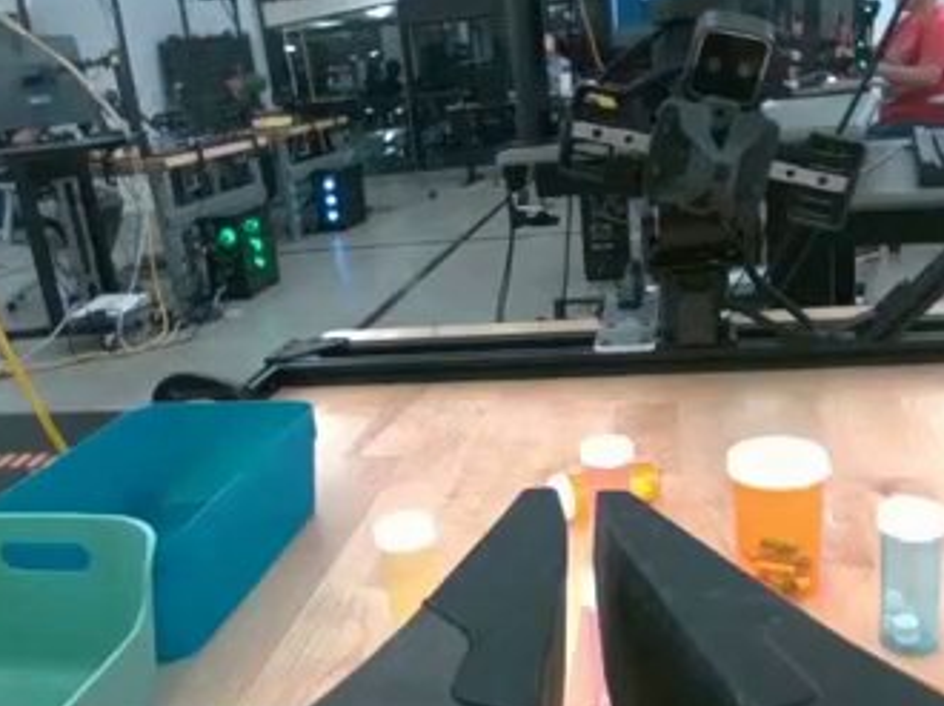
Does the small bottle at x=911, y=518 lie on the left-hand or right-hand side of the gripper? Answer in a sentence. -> In the photo, the small bottle at x=911, y=518 is found to the right of the gripper.
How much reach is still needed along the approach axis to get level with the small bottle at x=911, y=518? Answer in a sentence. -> For the fingertips to be even with the small bottle at x=911, y=518, the arm must advance 23.4 cm.
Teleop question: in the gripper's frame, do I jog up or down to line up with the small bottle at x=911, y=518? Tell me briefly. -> It's down.
